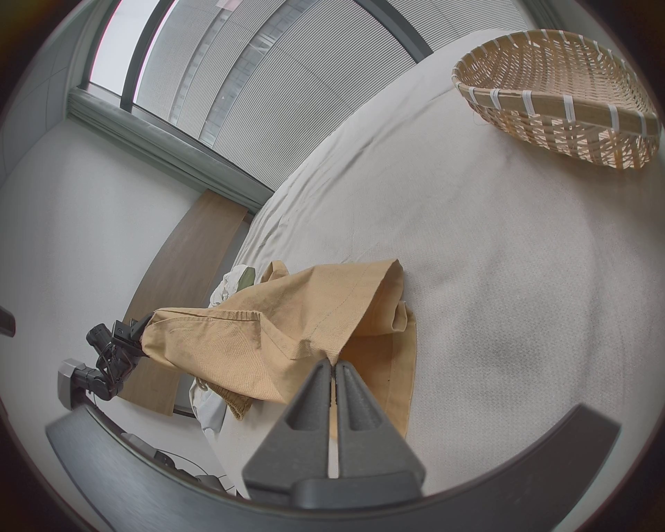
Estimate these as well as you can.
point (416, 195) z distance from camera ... 20.2 centimeters
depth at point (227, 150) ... 112.3 centimeters
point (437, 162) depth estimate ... 19.5 centimeters
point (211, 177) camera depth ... 110.6 centimeters
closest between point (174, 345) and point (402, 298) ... Point (402, 298)
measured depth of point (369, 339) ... 15.1 centimeters
